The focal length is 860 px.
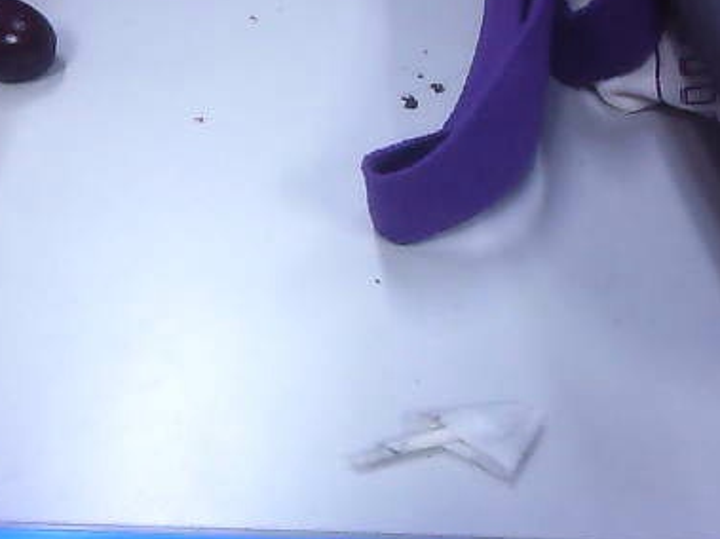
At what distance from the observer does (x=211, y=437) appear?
0.209m

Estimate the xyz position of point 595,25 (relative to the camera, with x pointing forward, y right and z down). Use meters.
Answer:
(0.253, 0.068, -0.071)

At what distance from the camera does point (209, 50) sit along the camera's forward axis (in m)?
0.300

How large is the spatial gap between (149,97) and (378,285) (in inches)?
4.20

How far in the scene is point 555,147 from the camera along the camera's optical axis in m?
0.275

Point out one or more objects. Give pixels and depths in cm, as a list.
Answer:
- desk (175, 281): 23.7 cm

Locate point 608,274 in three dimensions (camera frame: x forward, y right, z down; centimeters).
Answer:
(24.4, 6.9, 0.1)

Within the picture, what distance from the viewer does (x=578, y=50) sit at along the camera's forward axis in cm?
26.3

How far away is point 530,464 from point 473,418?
0.017m

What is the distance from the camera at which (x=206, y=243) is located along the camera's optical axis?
0.805ft

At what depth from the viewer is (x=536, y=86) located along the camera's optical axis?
0.237 metres

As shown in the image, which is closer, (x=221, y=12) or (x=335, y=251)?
(x=335, y=251)

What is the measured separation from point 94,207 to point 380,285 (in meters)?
0.088

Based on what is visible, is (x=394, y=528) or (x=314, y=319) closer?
(x=394, y=528)

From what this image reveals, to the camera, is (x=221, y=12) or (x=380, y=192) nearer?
(x=380, y=192)

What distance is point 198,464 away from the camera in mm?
204

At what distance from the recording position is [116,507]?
19.7cm

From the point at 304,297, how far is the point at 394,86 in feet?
0.305
